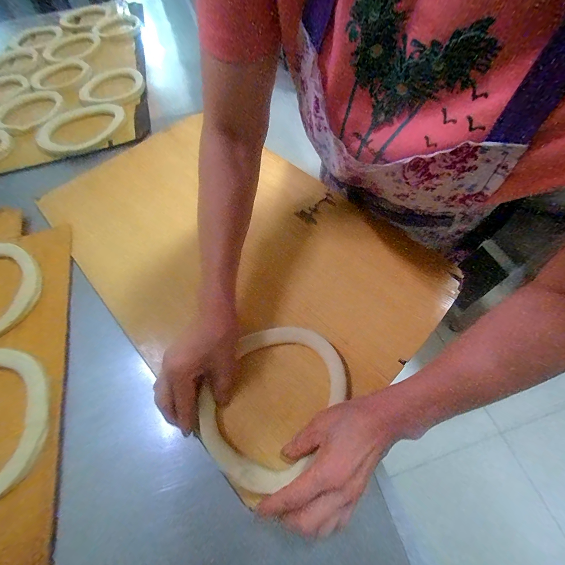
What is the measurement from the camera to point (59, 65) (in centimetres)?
83.1

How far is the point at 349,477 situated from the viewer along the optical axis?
236 millimetres

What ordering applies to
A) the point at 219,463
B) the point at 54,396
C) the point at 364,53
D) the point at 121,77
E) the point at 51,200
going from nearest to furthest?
the point at 364,53 < the point at 219,463 < the point at 54,396 < the point at 51,200 < the point at 121,77

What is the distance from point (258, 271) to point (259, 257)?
0.93 inches

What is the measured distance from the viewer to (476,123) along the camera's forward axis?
194 mm

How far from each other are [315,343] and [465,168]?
237 mm

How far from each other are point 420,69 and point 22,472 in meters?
0.539

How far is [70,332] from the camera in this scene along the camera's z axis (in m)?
0.389

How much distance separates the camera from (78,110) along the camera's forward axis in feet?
2.154

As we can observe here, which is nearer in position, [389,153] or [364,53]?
[364,53]

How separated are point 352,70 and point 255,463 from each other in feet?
1.253

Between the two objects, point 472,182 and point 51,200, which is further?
point 51,200

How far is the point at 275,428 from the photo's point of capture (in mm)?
318

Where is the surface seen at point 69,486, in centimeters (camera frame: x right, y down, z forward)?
(-23.9, 22.9, 30.8)

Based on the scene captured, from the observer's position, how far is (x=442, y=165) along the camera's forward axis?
0.735 ft

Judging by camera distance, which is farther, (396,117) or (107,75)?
(107,75)

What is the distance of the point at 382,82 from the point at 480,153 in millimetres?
92

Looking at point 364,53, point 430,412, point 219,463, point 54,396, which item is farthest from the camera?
point 54,396

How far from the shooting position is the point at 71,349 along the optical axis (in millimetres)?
378

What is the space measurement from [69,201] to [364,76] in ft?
1.855

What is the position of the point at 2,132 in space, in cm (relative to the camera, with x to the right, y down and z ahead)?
(-65.0, -34.7, 63.8)

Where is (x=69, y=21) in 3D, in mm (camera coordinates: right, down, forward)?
(-795, -975, 1027)

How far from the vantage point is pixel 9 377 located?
364 mm
